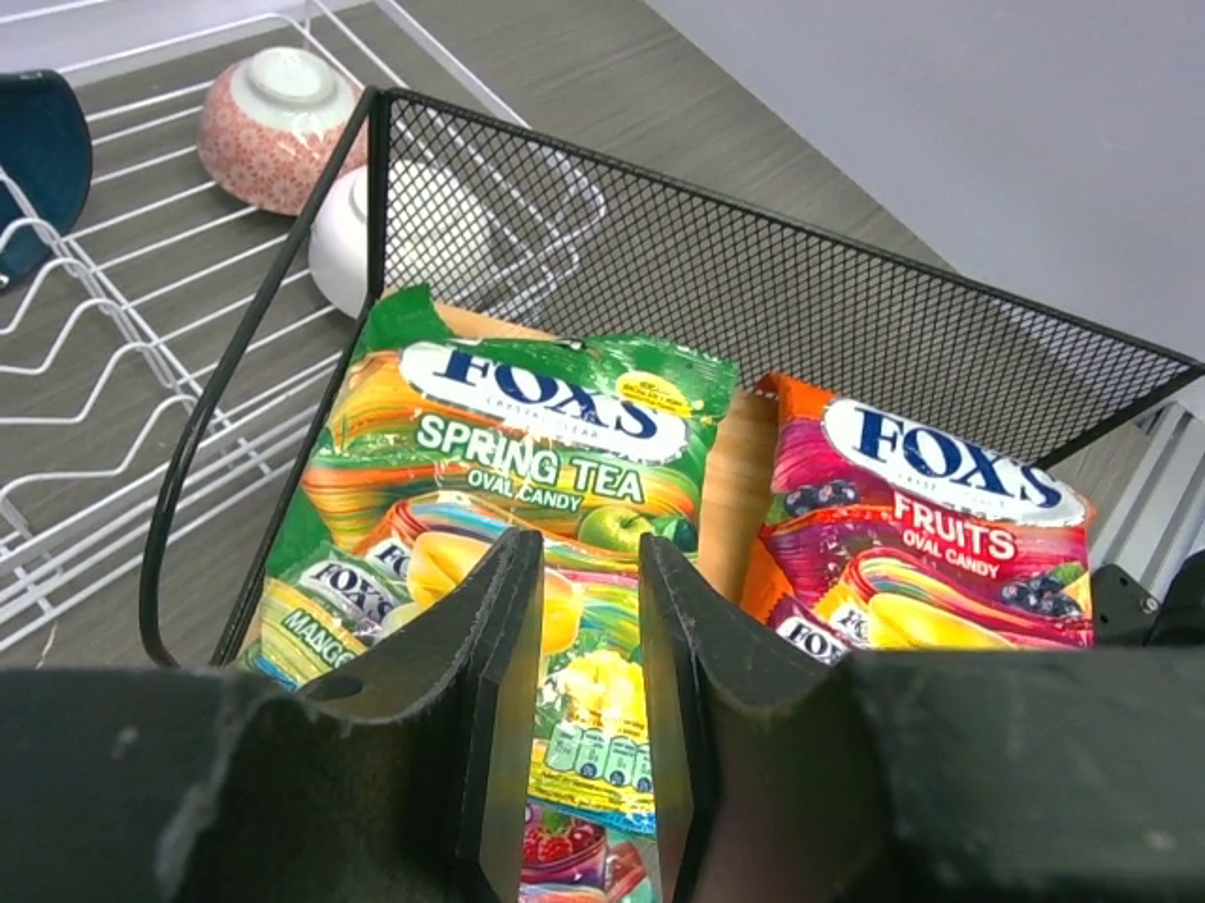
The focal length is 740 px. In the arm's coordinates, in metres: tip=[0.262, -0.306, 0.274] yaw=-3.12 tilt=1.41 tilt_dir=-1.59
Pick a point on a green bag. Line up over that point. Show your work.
Green bag: pixel (528, 443)
Going straight down, the gripper lands at: (469, 745)
Offset right in the picture ≈ -0.004 m
Offset up in the picture ≈ 0.061 m
Picture right, in the arm's axes = (cos(yaw), sin(yaw)) = (cos(-3.12), sin(-3.12)) = (-1.000, -0.022)
Picture up, in the arm's axes = (-sin(yaw), cos(yaw)) = (0.022, -1.000)
Move = offset right × picture right + offset up × picture up = -0.004 × (-1.000, -0.022) + 0.061 × (0.022, -1.000) = (0.005, -0.061) m
New position = tip + move = (0.262, -0.306) + (0.005, -0.061) = (0.267, -0.367) m
Length of the move = √(0.005² + (-0.061)²) = 0.061 m
Lined up already (within 0.02 m)? 0.061 ≥ 0.02, so no
